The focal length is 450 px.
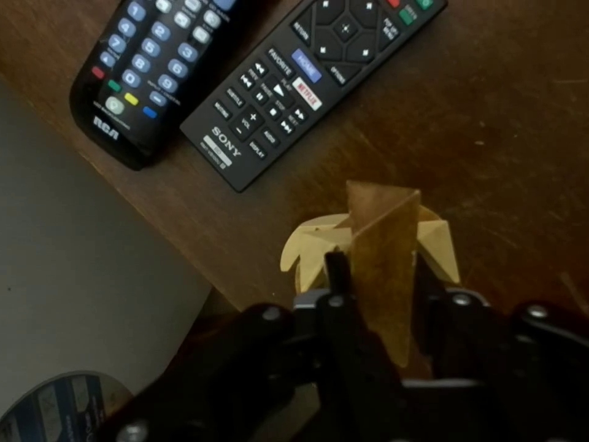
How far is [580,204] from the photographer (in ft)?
0.75

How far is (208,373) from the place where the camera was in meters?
0.10

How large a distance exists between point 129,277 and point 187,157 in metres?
0.32

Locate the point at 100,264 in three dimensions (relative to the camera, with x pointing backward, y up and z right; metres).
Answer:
(-0.452, -0.044, -0.195)

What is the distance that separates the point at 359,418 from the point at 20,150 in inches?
14.21

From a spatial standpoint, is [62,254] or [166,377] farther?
[62,254]

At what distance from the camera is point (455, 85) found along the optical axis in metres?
0.22

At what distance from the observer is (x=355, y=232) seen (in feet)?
0.51

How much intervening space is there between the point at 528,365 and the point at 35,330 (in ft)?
1.20

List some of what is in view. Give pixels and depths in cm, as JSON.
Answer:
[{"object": "Sony remote", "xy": [297, 89], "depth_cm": 20.4}]

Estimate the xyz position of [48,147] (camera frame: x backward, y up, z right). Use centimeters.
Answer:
(-37.9, 6.2, -20.6)

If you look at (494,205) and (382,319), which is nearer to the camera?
(382,319)

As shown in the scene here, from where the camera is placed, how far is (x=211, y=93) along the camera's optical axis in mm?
208

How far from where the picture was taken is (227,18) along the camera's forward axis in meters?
0.19

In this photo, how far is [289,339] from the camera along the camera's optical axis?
11.8cm

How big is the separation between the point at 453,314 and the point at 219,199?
0.15 metres

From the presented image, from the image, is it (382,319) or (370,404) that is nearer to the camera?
(370,404)

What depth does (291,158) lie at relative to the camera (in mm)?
235
